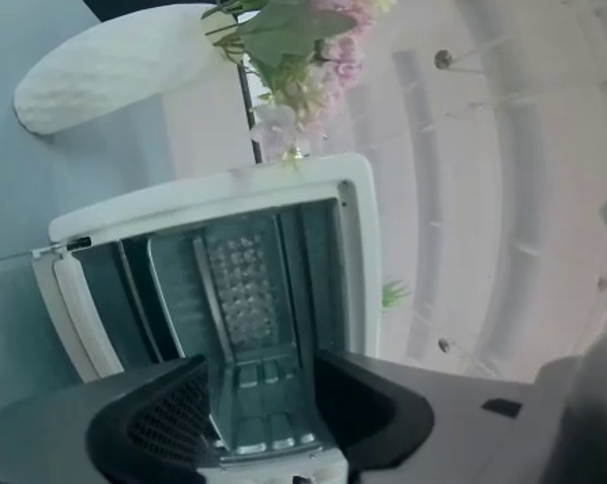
* **larger camera distance pixel (249, 416) or pixel (207, 182):** Pixel (249, 416).
* **distance camera to pixel (364, 350):** 16 cm.
* **farther one between pixel (198, 365) and pixel (294, 405):** Pixel (294, 405).
* **farther target (pixel (312, 104), pixel (300, 435)):** Pixel (300, 435).
